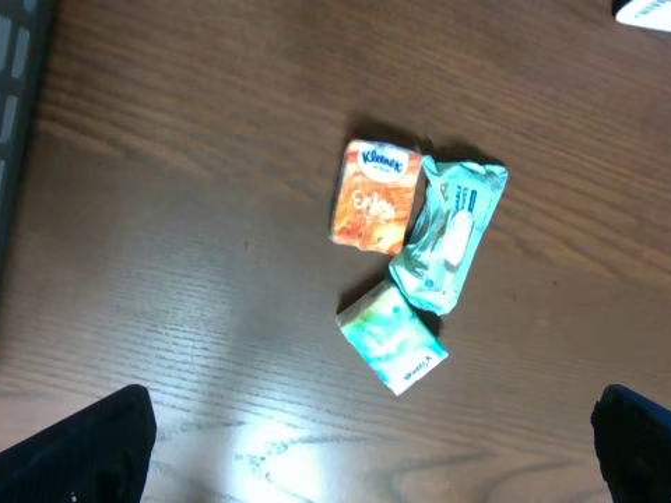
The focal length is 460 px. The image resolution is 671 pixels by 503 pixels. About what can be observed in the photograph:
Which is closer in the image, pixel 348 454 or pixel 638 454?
pixel 638 454

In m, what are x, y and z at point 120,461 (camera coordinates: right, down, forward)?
(-0.042, 0.041, 0.091)

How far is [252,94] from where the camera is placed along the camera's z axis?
0.321 metres

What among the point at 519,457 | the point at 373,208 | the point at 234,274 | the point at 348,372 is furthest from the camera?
the point at 519,457

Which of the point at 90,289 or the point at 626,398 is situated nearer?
the point at 626,398

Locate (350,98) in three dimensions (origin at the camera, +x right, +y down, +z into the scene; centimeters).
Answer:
(1.1, -11.1, 32.9)

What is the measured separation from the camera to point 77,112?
0.311 m

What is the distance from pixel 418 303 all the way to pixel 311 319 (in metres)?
0.084

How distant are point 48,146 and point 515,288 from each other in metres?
0.360

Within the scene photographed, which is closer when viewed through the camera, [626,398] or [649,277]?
[626,398]

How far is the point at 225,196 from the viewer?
0.331 meters

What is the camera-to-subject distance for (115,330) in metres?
0.339

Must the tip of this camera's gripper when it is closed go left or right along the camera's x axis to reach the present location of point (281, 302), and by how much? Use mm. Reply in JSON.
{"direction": "left", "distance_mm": 47}

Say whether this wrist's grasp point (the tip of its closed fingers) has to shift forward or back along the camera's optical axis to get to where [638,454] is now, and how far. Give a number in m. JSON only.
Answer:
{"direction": "back", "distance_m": 0.022}

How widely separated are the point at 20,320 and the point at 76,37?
195 mm

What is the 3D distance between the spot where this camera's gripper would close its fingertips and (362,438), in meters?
0.309

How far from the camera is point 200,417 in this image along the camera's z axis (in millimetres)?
358

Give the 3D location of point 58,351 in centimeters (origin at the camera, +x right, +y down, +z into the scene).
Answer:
(-19.7, 7.1, 33.7)

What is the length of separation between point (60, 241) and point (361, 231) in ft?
0.676

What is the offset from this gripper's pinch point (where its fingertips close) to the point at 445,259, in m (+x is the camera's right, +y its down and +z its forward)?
(0.073, -0.028, 0.228)

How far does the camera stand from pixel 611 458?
8.2 centimetres

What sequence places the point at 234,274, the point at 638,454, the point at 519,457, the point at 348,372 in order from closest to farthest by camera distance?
the point at 638,454 → the point at 234,274 → the point at 348,372 → the point at 519,457

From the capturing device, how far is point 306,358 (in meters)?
0.360

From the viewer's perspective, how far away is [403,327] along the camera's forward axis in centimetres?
33.0

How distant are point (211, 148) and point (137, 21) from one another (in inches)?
3.60

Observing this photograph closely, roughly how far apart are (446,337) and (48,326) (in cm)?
29.7

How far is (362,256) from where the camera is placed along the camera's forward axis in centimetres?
35.1
